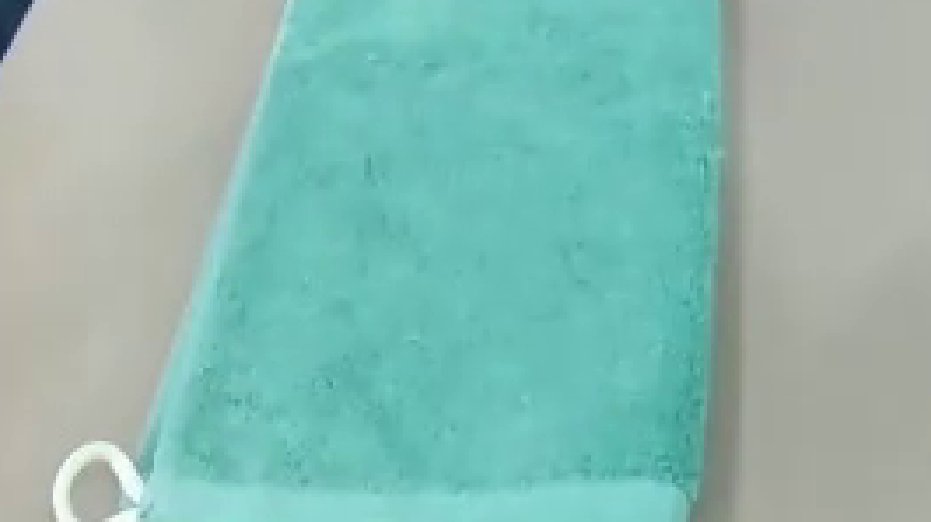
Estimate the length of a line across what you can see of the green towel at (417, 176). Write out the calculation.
Real size ≈ 17.2 cm
Edges: (238, 164), (716, 198)
Size in pixels = √((716 − 238)² + (198 − 164)²) = 479 px
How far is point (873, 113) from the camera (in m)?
0.453
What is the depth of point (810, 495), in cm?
37.6
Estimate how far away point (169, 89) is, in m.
0.469
